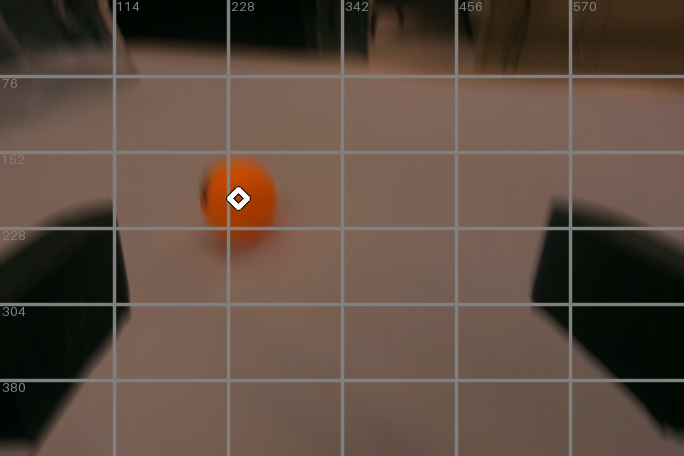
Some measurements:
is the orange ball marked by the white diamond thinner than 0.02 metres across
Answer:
Nope.
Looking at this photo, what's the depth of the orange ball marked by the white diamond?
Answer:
Roughly 0.20 metres.
